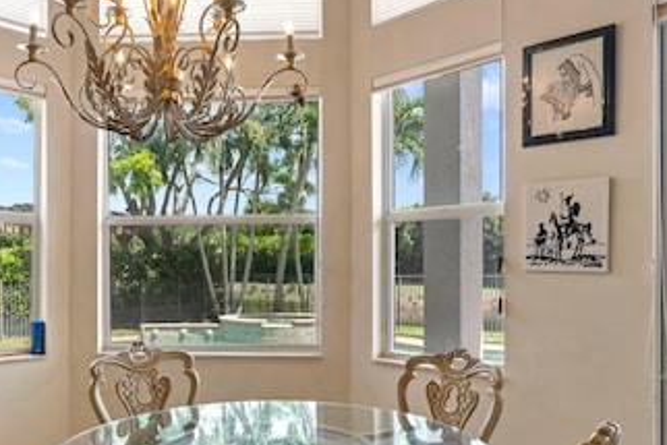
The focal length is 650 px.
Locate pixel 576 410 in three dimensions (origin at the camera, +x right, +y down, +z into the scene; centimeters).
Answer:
(105, 83, 292)

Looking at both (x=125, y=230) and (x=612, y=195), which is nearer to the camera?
(x=612, y=195)

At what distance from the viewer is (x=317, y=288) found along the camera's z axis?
3869mm

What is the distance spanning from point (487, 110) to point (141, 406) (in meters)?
2.25

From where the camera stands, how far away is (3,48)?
3.52 meters

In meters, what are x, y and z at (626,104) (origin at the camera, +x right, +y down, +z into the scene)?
(1.18, -0.47, 2.85)

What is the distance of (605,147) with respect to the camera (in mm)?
2892

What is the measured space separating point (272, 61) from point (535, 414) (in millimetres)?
2393

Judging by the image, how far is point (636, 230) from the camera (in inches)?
110

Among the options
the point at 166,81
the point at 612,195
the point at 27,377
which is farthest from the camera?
the point at 27,377

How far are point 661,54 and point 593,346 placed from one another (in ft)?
4.01

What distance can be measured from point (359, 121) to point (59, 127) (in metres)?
1.77

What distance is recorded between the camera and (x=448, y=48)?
11.5ft

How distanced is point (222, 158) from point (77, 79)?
991 millimetres

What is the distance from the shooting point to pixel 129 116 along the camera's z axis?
7.03ft

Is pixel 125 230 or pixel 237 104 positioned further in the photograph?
pixel 125 230

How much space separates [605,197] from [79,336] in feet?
9.42

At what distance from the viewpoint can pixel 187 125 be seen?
220 centimetres

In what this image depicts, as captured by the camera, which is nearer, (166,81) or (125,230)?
(166,81)

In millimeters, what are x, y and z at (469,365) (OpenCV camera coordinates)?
(546, 593, 2717)

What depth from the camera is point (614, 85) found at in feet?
9.43

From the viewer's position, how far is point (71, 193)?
148 inches

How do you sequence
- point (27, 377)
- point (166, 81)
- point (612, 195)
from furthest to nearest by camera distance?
1. point (27, 377)
2. point (612, 195)
3. point (166, 81)
